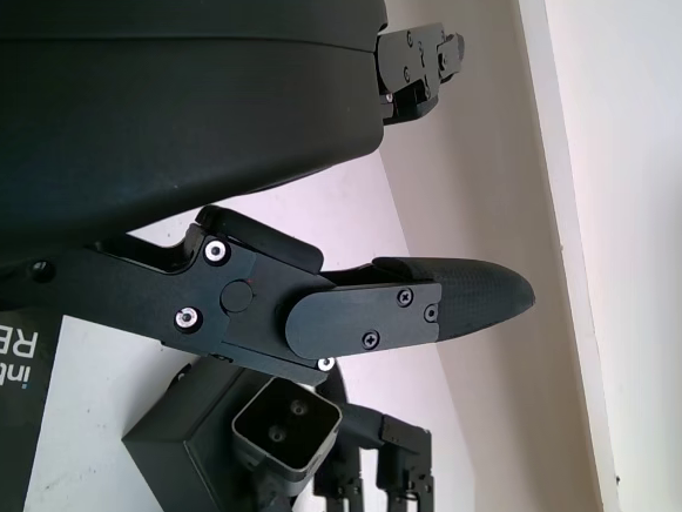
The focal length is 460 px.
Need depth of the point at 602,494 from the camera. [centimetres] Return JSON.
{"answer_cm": 56.2}
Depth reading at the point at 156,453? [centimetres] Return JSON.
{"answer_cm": 16.0}
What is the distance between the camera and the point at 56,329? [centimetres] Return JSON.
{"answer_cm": 11.6}
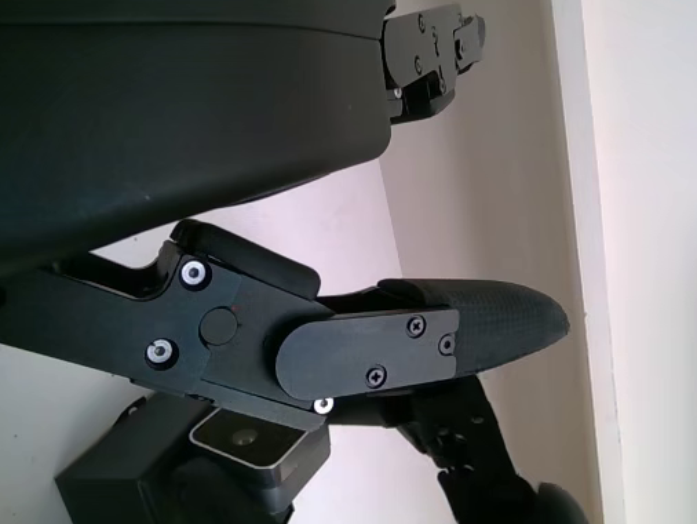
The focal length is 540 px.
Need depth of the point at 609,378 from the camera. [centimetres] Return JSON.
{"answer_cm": 45.4}
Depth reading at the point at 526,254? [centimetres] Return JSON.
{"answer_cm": 44.6}
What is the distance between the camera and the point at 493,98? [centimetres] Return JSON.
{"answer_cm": 41.2}
